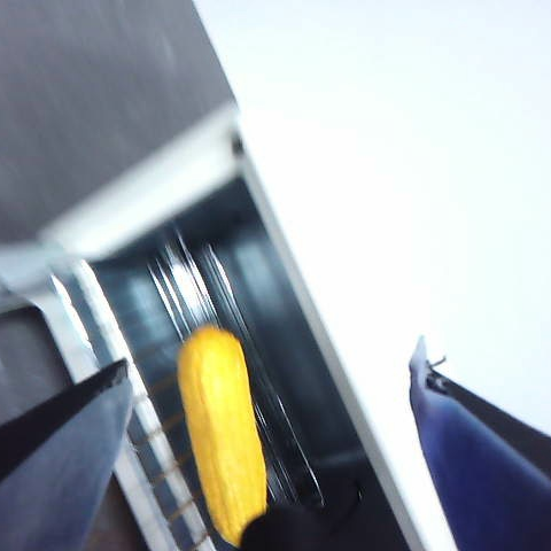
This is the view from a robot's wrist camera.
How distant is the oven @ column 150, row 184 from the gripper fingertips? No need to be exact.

Approximately 0.21 meters.

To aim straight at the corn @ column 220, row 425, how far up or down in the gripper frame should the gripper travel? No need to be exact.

0.13 meters down.

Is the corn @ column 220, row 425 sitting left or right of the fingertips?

Left, no doubt.

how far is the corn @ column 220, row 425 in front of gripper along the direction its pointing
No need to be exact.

Still 0.14 meters.

